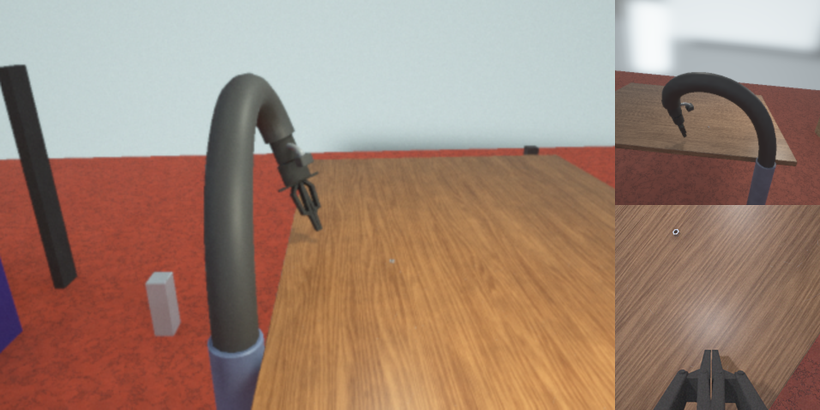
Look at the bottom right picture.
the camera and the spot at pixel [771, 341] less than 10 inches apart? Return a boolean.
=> True
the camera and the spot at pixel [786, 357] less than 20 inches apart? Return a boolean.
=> True
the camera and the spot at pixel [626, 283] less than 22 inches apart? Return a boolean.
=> True
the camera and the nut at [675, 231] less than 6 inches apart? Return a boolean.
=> False
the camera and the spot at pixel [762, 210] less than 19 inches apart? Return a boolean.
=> True
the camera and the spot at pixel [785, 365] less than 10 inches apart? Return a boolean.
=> True
